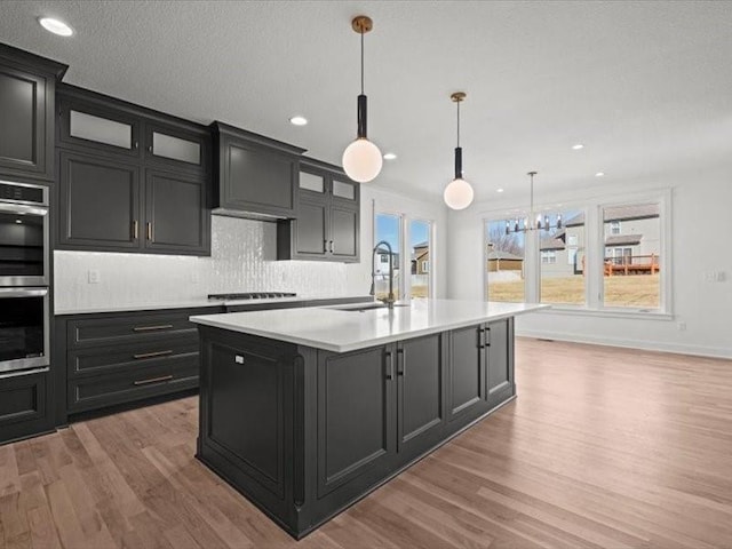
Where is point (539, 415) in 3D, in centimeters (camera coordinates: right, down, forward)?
(142, 115, 315)

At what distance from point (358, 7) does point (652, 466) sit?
3.16 meters

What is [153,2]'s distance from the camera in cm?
209

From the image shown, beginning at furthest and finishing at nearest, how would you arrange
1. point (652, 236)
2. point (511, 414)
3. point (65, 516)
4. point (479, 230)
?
1. point (479, 230)
2. point (652, 236)
3. point (511, 414)
4. point (65, 516)

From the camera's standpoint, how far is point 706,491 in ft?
6.72

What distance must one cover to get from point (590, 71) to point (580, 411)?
2.66 meters

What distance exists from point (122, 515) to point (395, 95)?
127 inches

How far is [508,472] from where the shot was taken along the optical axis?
2.24 metres

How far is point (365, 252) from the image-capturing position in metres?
6.24

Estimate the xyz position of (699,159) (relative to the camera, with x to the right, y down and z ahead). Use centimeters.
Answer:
(429, -148, 496)

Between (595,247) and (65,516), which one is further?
(595,247)

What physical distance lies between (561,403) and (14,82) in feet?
15.9

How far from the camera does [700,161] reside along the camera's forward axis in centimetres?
506

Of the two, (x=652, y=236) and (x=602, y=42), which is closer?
(x=602, y=42)

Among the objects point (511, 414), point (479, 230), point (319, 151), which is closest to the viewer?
point (511, 414)

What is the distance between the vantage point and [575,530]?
1.73 meters

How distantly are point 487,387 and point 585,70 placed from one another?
2.47m

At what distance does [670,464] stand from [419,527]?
5.59 ft

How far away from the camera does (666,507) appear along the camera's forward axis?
6.25ft

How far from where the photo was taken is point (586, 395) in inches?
145

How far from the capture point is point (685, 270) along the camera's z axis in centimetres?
556

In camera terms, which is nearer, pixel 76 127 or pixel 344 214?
pixel 76 127

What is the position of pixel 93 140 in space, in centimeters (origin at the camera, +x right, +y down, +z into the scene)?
(-223, -110, 315)
